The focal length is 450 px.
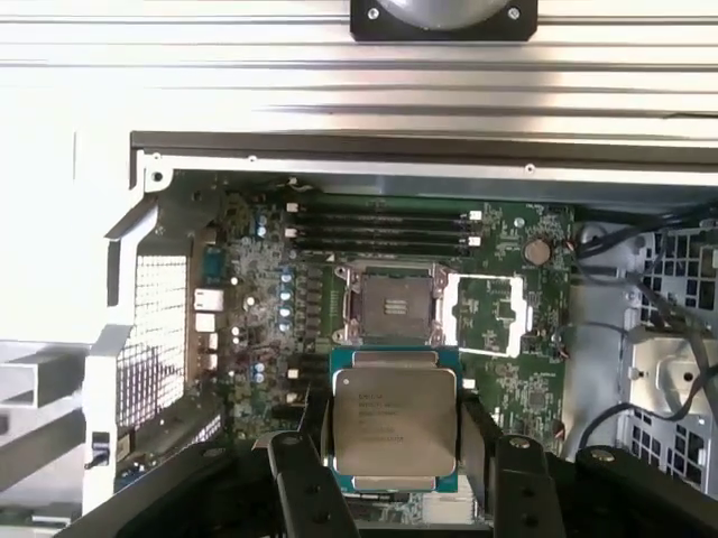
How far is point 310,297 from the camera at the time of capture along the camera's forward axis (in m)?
0.37

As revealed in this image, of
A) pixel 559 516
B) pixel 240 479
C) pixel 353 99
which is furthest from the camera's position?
pixel 353 99

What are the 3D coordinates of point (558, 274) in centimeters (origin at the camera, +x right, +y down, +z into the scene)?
(16.4, 0.0, 36.7)

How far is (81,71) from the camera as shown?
404mm

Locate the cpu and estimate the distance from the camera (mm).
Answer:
(394, 421), 155 mm

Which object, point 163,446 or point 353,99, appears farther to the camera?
point 353,99

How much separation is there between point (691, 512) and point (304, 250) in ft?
1.04

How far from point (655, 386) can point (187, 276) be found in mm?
339

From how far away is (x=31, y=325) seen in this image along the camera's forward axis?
41.4 centimetres

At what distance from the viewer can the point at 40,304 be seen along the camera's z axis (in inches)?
16.27

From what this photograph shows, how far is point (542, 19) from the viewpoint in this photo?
1.243 feet

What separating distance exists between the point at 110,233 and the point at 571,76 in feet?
1.24

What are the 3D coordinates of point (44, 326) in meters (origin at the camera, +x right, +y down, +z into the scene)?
(-0.298, 0.049, 0.414)

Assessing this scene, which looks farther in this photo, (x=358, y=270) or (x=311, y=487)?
(x=358, y=270)

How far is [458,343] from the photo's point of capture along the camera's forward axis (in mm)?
364

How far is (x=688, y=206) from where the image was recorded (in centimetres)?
34.7

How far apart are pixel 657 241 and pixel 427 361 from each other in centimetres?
29.7

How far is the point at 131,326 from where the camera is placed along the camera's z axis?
0.24m
